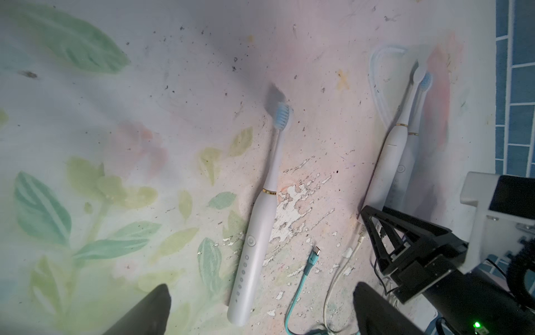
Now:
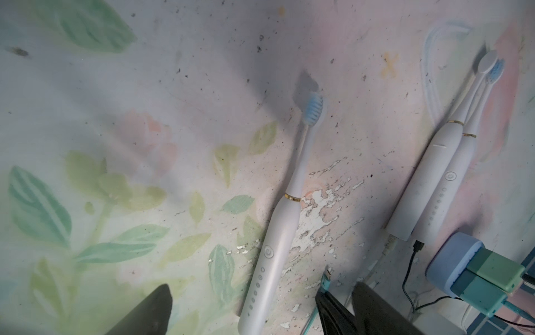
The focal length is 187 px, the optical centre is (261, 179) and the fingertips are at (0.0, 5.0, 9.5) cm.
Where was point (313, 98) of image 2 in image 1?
[281, 107]
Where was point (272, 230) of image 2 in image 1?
[253, 222]
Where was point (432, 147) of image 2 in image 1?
[387, 146]
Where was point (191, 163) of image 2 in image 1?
[179, 165]
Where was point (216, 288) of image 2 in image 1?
[205, 279]
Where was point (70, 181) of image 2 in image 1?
[71, 184]
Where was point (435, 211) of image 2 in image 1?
[392, 200]
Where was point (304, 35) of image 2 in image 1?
[270, 56]
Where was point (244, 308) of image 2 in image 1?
[232, 297]
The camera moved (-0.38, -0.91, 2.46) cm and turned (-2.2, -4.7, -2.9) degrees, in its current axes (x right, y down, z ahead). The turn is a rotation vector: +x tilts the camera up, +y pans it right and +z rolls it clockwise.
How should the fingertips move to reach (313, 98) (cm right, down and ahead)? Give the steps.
Match in image 1: (281, 107)
Lens distortion: small
Without the rotation = (281, 107) rotated by (2.2, 4.7, 2.9) degrees = (301, 99)
Shift in x = 301 − 313 = -12 px
Pixels from centre = 301 − 261 = 40 px
Depth = (focal length × move right − pixels from centre × move ahead) ÷ shift = (187 × (-0.38) − 40 × 2.46) ÷ (-12) = (-71.06 − 98.4) ÷ (-12) = -169.46 ÷ (-12) = 14.1 cm
Right of the camera ≈ 4.0 cm
Down from the camera ≈ -5.8 cm
Offset = (right, down, depth) − fingertips = (4.0, -5.8, 14.1) − (0.0, 5.0, 9.5) = (4.0, -10.8, 4.6) cm
Between the fingers? no
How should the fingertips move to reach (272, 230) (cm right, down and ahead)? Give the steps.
Match in image 1: (253, 222)
Lens distortion: small
Without the rotation = (253, 222) rotated by (2.2, 4.7, 2.9) degrees = (266, 214)
Shift in y = 214 − 230 = -16 px
Pixels from centre = 214 − 179 = 35 px
Depth = (focal length × move down − pixels from centre × move ahead) ÷ shift = (187 × (-0.91) − 35 × 2.46) ÷ (-16) = (-170.17 − 86.1) ÷ (-16) = -256.27 ÷ (-16) = 16.0 cm
Right of the camera ≈ 1.0 cm
Down from the camera ≈ 4.1 cm
Offset = (right, down, depth) − fingertips = (1.0, 4.1, 16.0) − (0.0, 5.0, 9.5) = (1.0, -0.9, 6.5) cm
Between the fingers? no
